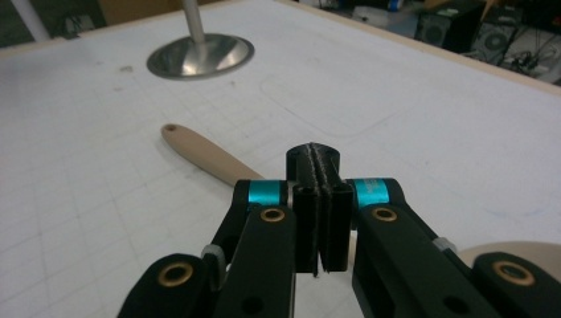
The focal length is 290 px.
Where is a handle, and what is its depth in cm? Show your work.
Position in the image: (205, 155)
Edges: (203, 168), (216, 145)
Apparent span = sqrt((216 - 203)^2 + (168 - 145)^2) = 26 px
Actual span ≈ 2.1 cm
Depth = focal length * actual span / apparent span = 290 * 2.1 / 26 = 23.4 cm
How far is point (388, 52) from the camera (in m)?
0.389
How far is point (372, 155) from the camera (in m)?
0.239
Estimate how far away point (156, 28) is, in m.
0.498
